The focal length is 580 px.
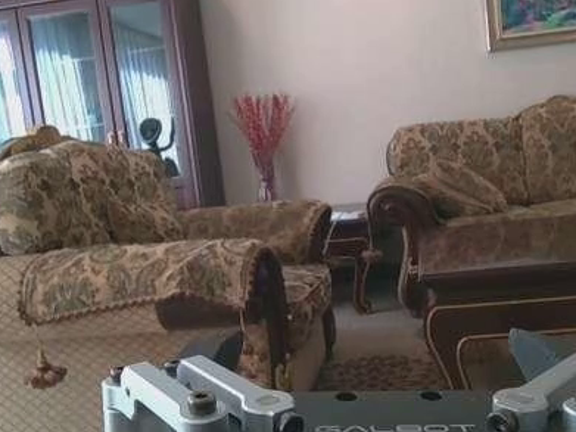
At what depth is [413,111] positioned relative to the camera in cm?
350.7

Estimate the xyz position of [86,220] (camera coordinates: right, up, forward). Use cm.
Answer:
(-58.6, -1.3, 175.6)

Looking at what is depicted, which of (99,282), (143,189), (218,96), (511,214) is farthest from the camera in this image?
(218,96)

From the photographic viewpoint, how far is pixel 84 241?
5.643ft

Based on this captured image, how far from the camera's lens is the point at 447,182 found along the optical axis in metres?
2.780

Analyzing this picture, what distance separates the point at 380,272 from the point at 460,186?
2.881ft

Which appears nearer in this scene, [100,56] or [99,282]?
[99,282]

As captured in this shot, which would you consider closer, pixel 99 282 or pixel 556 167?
pixel 99 282

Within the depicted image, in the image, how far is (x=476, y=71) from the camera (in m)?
3.397

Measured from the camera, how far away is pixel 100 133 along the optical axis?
3487 millimetres

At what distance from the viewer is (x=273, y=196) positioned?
140.46 inches

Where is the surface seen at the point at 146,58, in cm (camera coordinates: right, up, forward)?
(-81.4, 91.5, 343.6)

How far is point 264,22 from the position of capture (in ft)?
11.907

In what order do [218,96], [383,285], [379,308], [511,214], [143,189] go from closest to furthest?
[143,189] < [511,214] < [379,308] < [383,285] < [218,96]

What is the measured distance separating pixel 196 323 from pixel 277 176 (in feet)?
7.811

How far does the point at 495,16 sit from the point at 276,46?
1.346 metres

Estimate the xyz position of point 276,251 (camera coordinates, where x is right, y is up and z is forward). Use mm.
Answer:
(-41, -132, 2193)

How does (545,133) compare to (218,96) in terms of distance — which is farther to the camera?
(218,96)

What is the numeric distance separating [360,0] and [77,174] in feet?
7.587

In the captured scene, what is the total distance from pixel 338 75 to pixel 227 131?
0.792 meters

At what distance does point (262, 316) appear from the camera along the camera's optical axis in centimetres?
151.6

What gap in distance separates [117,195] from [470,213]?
1.630 metres

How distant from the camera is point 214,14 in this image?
3.689 metres
